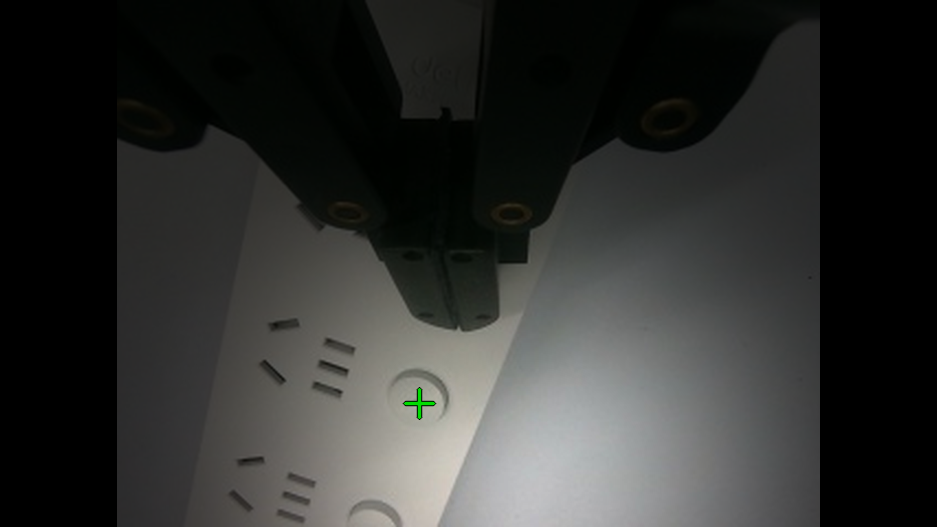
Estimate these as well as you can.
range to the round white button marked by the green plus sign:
4.6 inches.
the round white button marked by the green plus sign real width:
0.6 inches.
